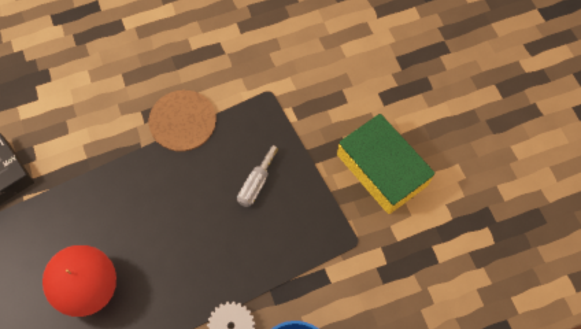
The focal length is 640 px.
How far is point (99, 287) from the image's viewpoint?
2.274 feet

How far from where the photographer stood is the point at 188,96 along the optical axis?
0.853m

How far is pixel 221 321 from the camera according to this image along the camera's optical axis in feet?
2.399

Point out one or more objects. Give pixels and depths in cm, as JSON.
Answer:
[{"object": "sponge", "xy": [384, 163], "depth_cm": 78.4}, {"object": "screwdriver", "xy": [256, 180], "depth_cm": 79.0}]

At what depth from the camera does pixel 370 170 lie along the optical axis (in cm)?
78.0

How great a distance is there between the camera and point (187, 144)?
82.5cm

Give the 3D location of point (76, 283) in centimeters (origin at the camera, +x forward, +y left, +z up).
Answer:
(68.3, 23.3, -12.8)

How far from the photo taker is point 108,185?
0.806 meters

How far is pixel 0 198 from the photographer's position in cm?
78.4

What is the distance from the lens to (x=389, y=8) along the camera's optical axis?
36.25 inches
